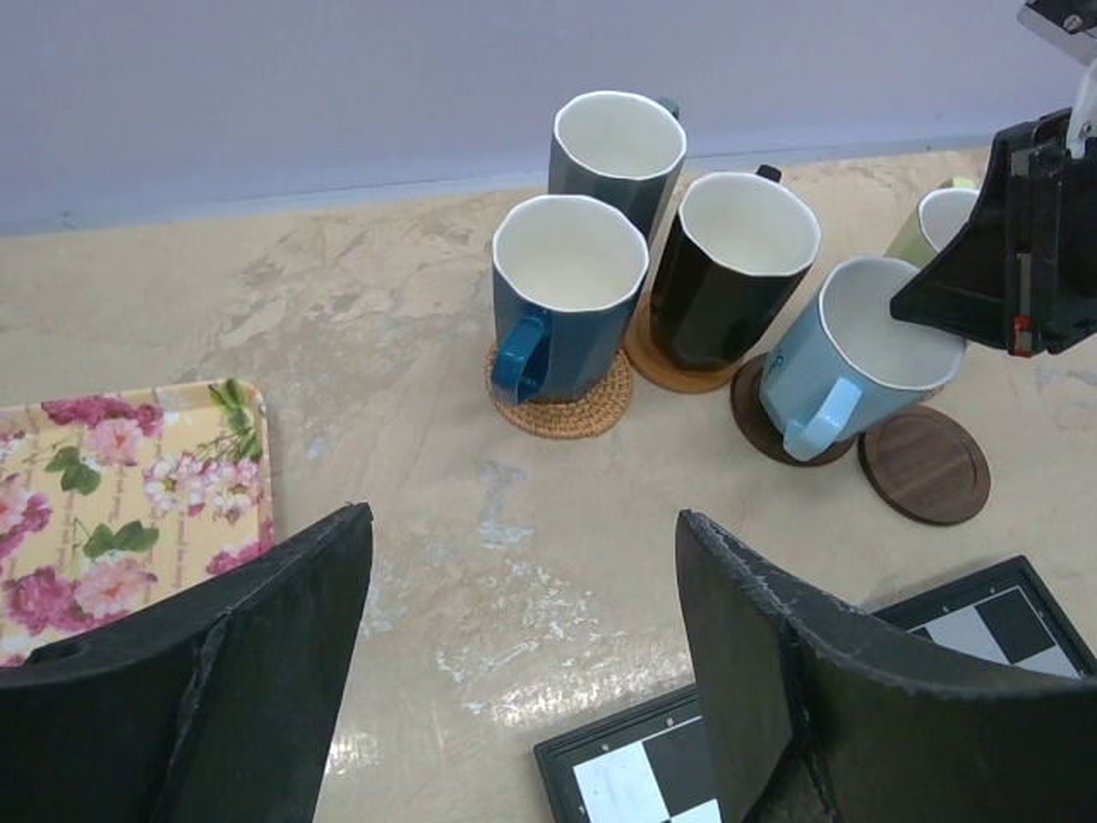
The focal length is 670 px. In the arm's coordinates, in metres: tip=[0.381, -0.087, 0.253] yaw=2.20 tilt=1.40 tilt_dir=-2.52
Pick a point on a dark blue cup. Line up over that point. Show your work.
Dark blue cup: pixel (569, 256)
Going straight down, the gripper lands at: (501, 704)
Offset right in the image ≈ 0.025 m
Offset up in the image ≈ 0.209 m
Image right, in the arm's axes = (cos(yaw), sin(yaw)) = (cos(2.20), sin(2.20)) = (-0.589, 0.808)
Image up, in the arm's axes = (-sin(yaw), cos(yaw)) = (-0.808, -0.589)
Move = offset right * image right + offset up * image up = 0.025 * (-0.589, 0.808) + 0.209 * (-0.808, -0.589) = (-0.184, -0.103) m
Goal = tip + move = (0.381, -0.087) + (-0.184, -0.103) = (0.197, -0.190) m
Length of the move = sqrt((-0.184)^2 + (-0.103)^2) = 0.211 m
Lined up already (within 0.02 m)? 0.211 >= 0.02, so no
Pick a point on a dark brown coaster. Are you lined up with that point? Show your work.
Dark brown coaster: pixel (923, 463)
Going straight down, the gripper lands at: (501, 704)
Offset right in the image ≈ 0.274 m
Offset up in the image ≈ 0.153 m
Image right, in the arm's axes = (cos(yaw), sin(yaw)) = (cos(2.20), sin(2.20)) = (-0.589, 0.808)
Image up, in the arm's axes = (-sin(yaw), cos(yaw)) = (-0.808, -0.589)
Move = offset right * image right + offset up * image up = 0.274 * (-0.589, 0.808) + 0.153 * (-0.808, -0.589) = (-0.285, 0.131) m
Goal = tip + move = (0.381, -0.087) + (-0.285, 0.131) = (0.096, 0.044) m
Length of the move = sqrt((-0.285)^2 + 0.131^2) = 0.314 m
Lined up (within 0.02 m)? 0.314 >= 0.02, so no
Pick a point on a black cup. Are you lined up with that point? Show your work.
Black cup: pixel (744, 239)
Going straight down, the gripper lands at: (501, 704)
Offset right in the image ≈ 0.130 m
Offset up in the image ≈ 0.242 m
Image right, in the arm's axes = (cos(yaw), sin(yaw)) = (cos(2.20), sin(2.20)) = (-0.589, 0.808)
Image up, in the arm's axes = (-sin(yaw), cos(yaw)) = (-0.808, -0.589)
Move = offset right * image right + offset up * image up = 0.130 * (-0.589, 0.808) + 0.242 * (-0.808, -0.589) = (-0.272, -0.037) m
Goal = tip + move = (0.381, -0.087) + (-0.272, -0.037) = (0.109, -0.124) m
Length of the move = sqrt((-0.272)^2 + (-0.037)^2) = 0.275 m
Lined up (within 0.02 m)? 0.275 >= 0.02, so no
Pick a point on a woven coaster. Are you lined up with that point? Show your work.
Woven coaster: pixel (592, 415)
Going straight down, the gripper lands at: (501, 704)
Offset right in the image ≈ 0.051 m
Offset up in the image ≈ 0.175 m
Image right, in the arm's axes = (cos(yaw), sin(yaw)) = (cos(2.20), sin(2.20)) = (-0.589, 0.808)
Image up, in the arm's axes = (-sin(yaw), cos(yaw)) = (-0.808, -0.589)
Move = offset right * image right + offset up * image up = 0.051 * (-0.589, 0.808) + 0.175 * (-0.808, -0.589) = (-0.171, -0.062) m
Goal = tip + move = (0.381, -0.087) + (-0.171, -0.062) = (0.210, -0.149) m
Length of the move = sqrt((-0.171)^2 + (-0.062)^2) = 0.182 m
Lined up (within 0.02 m)? 0.182 >= 0.02, so no
